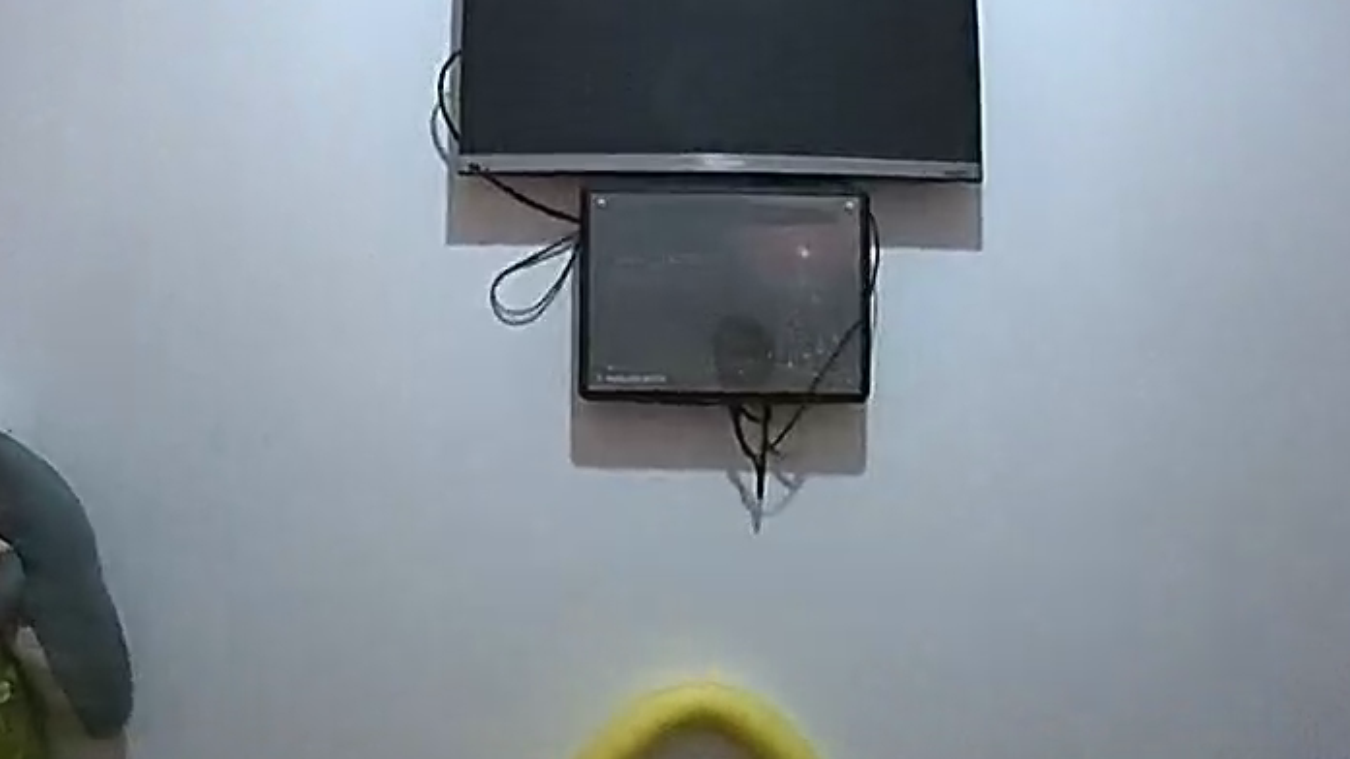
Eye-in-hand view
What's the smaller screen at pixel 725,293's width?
approx. 39cm
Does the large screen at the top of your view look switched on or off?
Off
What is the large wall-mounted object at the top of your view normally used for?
Showing video or pictures
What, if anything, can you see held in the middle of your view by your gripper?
Nothing
